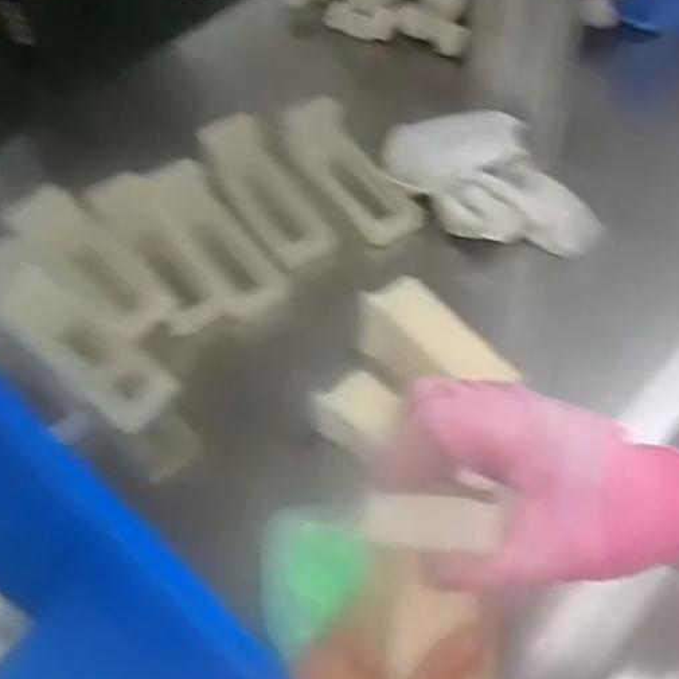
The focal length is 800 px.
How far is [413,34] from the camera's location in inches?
35.73

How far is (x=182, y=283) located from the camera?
28.96 inches

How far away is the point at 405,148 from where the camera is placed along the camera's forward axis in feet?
2.432

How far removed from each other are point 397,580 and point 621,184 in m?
0.914

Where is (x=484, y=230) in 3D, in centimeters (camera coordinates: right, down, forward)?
(12.6, -9.5, 70.0)

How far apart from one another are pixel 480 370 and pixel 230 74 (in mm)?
622

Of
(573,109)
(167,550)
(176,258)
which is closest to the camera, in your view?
(167,550)

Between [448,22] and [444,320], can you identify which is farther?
[448,22]

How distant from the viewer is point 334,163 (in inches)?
31.28

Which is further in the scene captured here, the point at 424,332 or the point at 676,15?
the point at 676,15

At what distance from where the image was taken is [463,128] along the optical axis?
729 millimetres

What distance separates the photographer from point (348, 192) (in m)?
0.776

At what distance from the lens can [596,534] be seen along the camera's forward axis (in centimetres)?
30.3

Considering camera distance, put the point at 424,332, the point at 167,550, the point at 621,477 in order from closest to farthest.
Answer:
the point at 621,477, the point at 167,550, the point at 424,332

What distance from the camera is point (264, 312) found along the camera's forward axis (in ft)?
2.381

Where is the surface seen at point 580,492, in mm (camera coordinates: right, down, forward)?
(92, 59, 307)

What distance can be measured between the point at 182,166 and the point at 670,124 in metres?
0.657

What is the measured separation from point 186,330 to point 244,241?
0.353 feet

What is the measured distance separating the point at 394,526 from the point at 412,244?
477mm

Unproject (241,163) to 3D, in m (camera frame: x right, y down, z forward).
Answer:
(-0.094, -0.169, 0.770)

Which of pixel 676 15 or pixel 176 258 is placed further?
pixel 676 15

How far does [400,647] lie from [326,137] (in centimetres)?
56.6

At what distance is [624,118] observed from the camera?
3.356 feet
